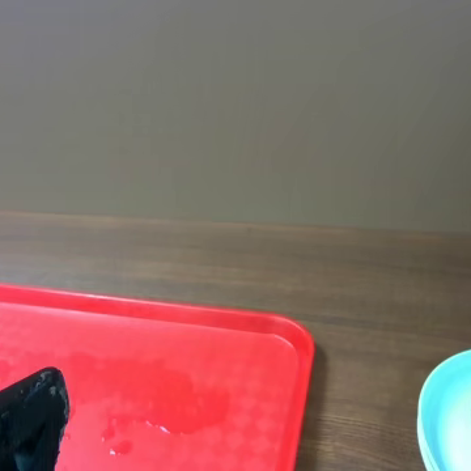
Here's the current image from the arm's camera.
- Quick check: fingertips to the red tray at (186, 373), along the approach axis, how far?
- Approximately 0.206 m.
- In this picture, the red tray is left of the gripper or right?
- Left.
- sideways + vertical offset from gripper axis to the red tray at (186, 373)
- 0.073 m left and 0.186 m down.
